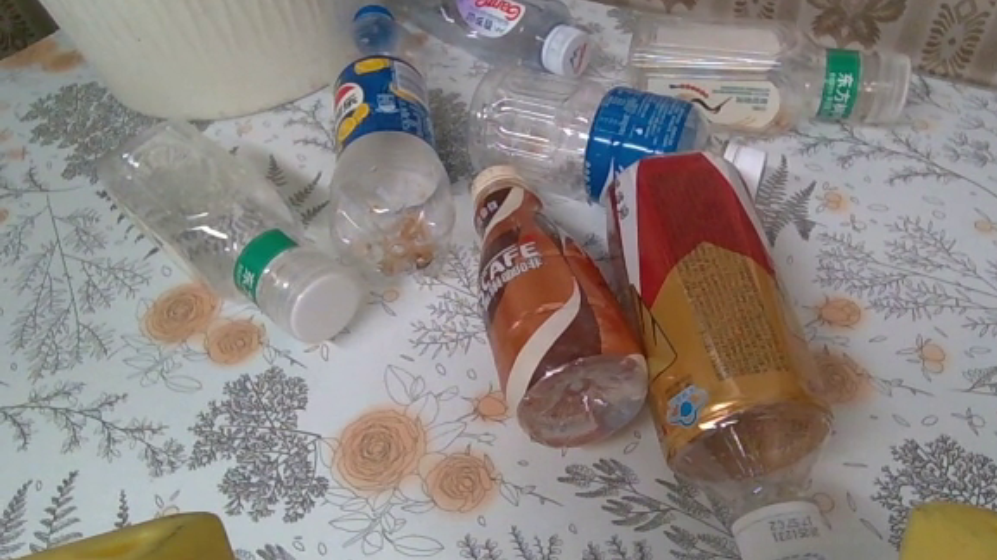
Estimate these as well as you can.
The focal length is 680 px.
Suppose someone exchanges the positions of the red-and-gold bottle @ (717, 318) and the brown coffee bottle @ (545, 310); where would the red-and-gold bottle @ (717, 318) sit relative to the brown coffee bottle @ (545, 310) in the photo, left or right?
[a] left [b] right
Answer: [a]
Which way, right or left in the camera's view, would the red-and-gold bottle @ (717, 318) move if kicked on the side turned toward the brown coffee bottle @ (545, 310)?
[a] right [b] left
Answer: [a]
